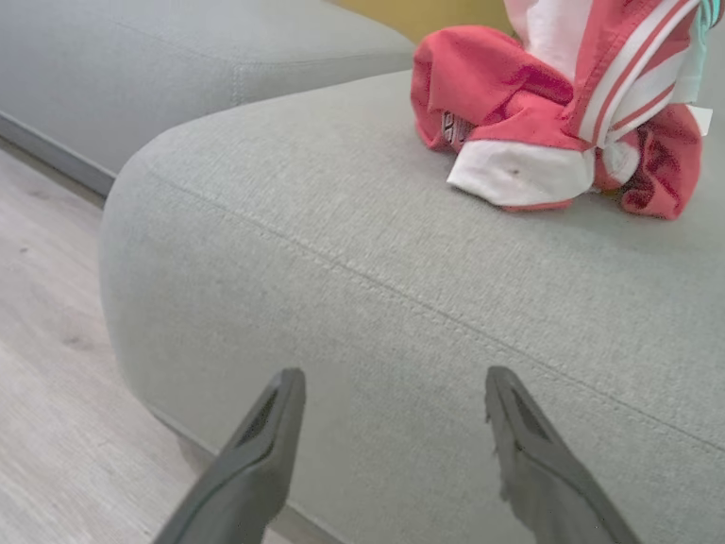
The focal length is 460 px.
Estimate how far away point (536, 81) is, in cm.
28.2
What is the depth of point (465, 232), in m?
0.289
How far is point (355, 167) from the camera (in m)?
0.324
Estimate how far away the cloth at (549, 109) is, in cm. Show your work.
Physical size ≈ 17.7 cm
Edge pixels: (414, 109), (686, 109)
Size in pixels = 686 - 414 = 272 px
Depth = focal length × physical size / size in pixels = 460 × 17.7 / 272 = 29.9 cm
